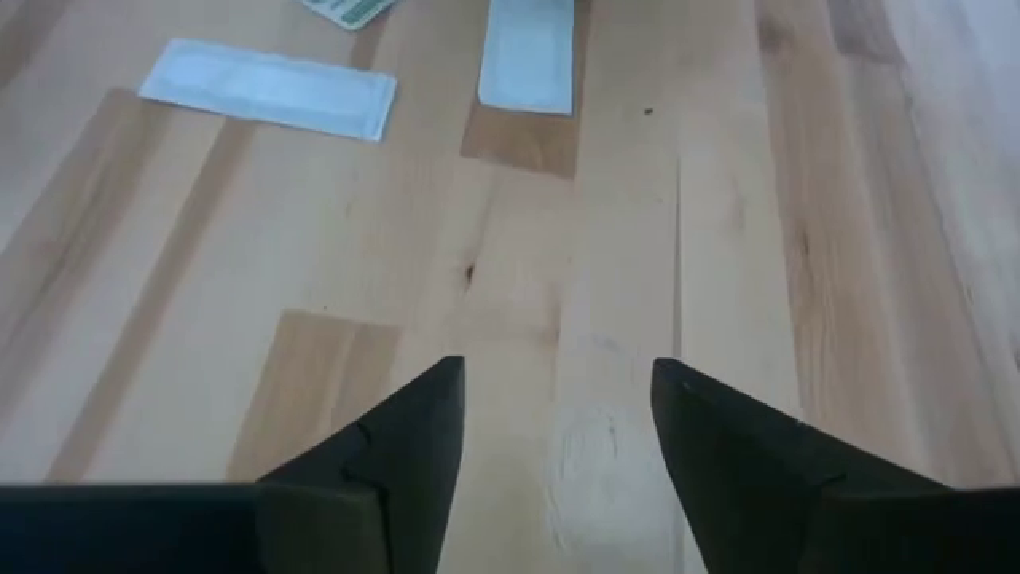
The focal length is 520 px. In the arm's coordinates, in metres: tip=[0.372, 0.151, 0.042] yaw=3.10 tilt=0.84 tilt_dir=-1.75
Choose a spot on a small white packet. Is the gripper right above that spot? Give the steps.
Small white packet: pixel (246, 85)
Going straight down, the gripper lands at: (523, 430)
Error right in the picture ≈ -0.108 m
Error up in the picture ≈ 0.129 m
Picture right, in the arm's axes = (cos(yaw), sin(yaw)) = (cos(3.10), sin(3.10)) = (-0.999, 0.042)
Picture up, in the arm's axes = (-sin(yaw), cos(yaw)) = (-0.042, -0.999)
Move = error right × picture right + error up × picture up = -0.108 × (-0.999, 0.042) + 0.129 × (-0.042, -0.999) = (0.102, -0.133) m
Goal = tip + move = (0.372, 0.151) + (0.102, -0.133) = (0.474, 0.018) m
Length of the move = √(0.102² + (-0.133)²) = 0.168 m
Lined up (within 0.02 m)? 0.168 ≥ 0.02, so no
